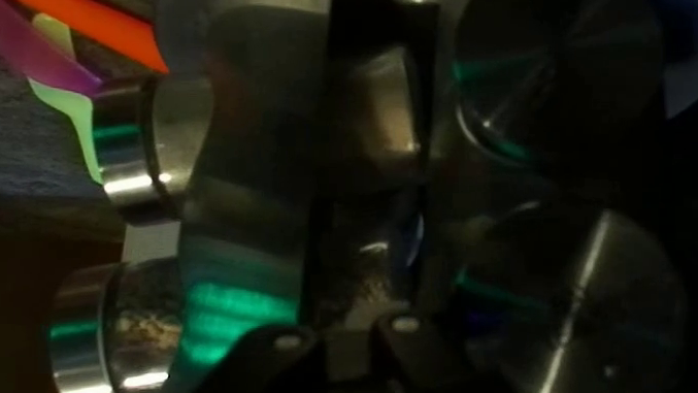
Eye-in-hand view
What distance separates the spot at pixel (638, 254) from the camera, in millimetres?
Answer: 136 millimeters
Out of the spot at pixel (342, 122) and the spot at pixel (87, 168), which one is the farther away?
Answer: the spot at pixel (87, 168)
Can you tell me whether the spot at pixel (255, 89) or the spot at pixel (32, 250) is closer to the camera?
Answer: the spot at pixel (255, 89)
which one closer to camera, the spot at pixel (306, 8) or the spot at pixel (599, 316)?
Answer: the spot at pixel (599, 316)
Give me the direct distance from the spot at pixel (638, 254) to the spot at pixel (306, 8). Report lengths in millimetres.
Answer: 107 millimeters
